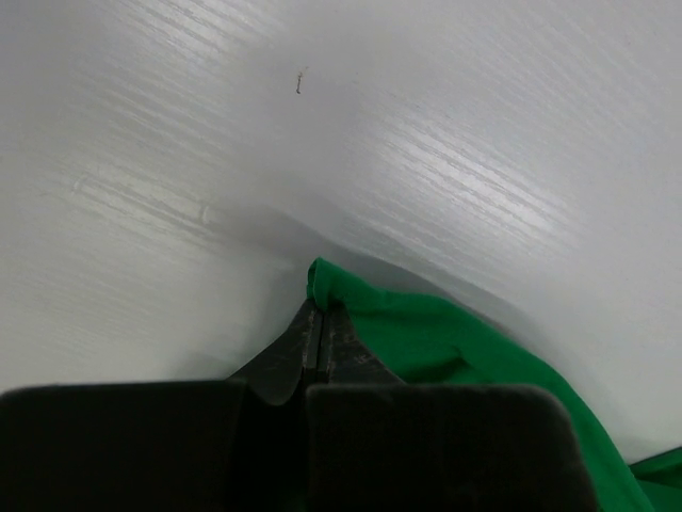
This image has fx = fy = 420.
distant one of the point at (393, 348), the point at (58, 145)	point at (393, 348)
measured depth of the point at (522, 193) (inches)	6.6
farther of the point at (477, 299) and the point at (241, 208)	point at (477, 299)
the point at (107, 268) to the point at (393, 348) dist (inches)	4.8
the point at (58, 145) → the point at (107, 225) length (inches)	1.2
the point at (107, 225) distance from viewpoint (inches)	6.0
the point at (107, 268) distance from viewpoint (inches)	6.3
